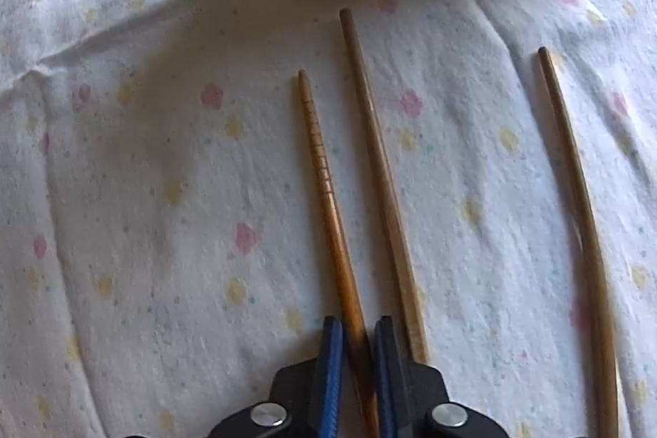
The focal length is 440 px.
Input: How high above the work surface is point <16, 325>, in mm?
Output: 0 mm
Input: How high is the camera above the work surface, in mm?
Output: 130 mm
